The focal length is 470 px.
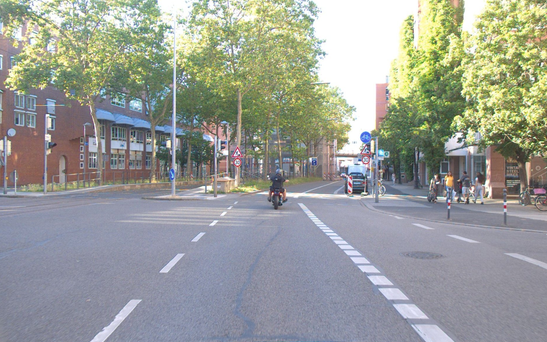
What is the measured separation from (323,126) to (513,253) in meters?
71.2

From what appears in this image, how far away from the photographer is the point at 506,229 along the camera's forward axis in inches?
520

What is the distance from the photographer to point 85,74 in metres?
37.7

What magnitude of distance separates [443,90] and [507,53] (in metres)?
5.45

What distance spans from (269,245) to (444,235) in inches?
188

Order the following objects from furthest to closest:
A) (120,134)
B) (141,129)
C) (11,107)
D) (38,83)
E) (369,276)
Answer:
(141,129), (120,134), (11,107), (38,83), (369,276)

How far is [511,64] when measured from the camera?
74.3 feet

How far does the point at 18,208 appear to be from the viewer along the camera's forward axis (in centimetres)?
1840

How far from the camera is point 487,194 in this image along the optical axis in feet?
95.7

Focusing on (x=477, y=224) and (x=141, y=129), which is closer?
(x=477, y=224)

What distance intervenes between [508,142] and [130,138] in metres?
59.1

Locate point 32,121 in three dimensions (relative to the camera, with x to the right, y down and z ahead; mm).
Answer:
(-25989, -5119, 51500)

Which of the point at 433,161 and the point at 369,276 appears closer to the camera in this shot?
the point at 369,276

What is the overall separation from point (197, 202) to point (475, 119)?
13.7 meters

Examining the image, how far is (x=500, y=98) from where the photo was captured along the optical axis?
19.9 metres

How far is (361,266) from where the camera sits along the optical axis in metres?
7.37

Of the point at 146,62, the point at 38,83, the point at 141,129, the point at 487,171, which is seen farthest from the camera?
the point at 141,129

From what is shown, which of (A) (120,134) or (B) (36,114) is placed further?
(A) (120,134)

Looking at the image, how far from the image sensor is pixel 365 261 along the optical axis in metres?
7.72

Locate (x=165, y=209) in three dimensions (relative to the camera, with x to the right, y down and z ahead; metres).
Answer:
(-4.07, 1.38, 18.02)

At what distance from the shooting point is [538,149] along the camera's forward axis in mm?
21040

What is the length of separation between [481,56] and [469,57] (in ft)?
6.18

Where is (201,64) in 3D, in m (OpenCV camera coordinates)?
(-5.01, -7.04, 33.01)
